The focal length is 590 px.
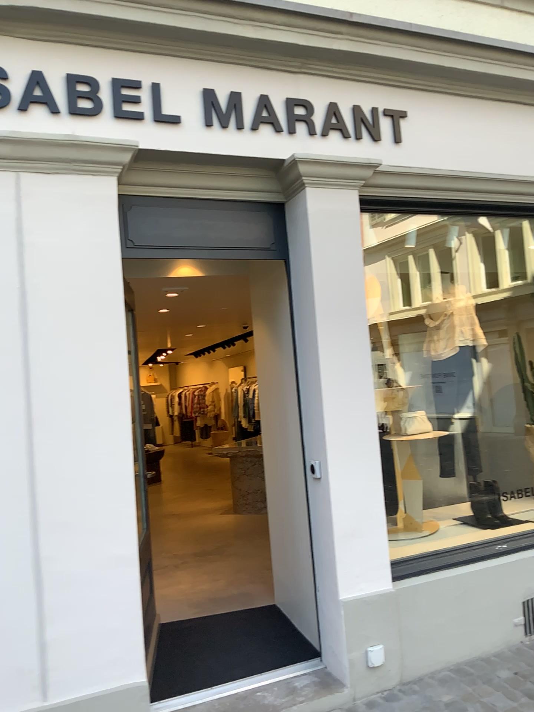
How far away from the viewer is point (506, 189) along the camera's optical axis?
3537 millimetres

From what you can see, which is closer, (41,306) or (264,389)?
(41,306)

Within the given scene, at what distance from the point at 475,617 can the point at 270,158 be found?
2.64 metres

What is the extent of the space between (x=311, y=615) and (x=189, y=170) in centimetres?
240

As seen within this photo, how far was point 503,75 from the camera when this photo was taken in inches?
132

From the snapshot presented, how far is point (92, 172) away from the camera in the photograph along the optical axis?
102 inches

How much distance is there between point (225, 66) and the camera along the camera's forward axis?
2885mm

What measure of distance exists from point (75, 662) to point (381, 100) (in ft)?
10.2

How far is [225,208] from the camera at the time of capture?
3.09m

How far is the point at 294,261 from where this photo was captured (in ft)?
10.5

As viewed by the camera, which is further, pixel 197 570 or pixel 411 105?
pixel 197 570

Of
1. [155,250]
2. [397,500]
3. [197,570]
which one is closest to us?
[155,250]

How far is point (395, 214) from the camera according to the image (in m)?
3.42

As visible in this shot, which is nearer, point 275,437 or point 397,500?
point 275,437

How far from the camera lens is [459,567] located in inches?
126

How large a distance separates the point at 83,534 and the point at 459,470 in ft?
10.4

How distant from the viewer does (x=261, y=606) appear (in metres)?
3.90

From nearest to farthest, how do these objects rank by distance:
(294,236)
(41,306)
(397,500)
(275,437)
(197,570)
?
(41,306), (294,236), (275,437), (397,500), (197,570)

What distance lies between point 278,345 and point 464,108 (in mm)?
1747

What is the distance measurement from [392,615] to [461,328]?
1908 mm

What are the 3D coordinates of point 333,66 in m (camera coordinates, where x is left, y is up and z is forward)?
(-0.34, 1.49, 3.07)

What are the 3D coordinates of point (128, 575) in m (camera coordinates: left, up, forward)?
(0.60, -0.95, 2.54)

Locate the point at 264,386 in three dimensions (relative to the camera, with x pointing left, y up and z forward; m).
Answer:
(0.02, -0.20, 3.61)
